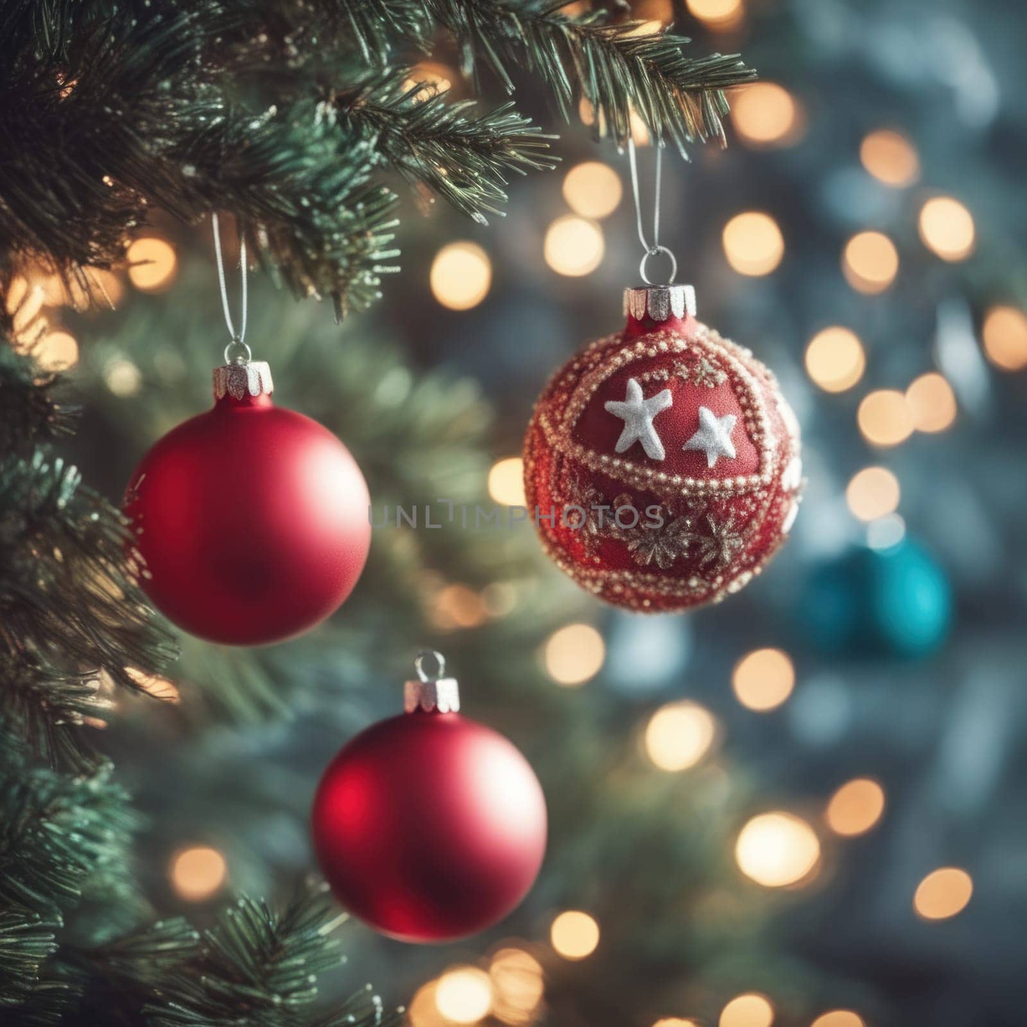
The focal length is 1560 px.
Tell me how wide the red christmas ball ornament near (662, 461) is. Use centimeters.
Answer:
6.9 cm
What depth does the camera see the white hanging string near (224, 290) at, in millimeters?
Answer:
389 mm
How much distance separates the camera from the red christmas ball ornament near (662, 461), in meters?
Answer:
0.382 m
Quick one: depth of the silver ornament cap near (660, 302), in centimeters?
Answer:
39.7 cm
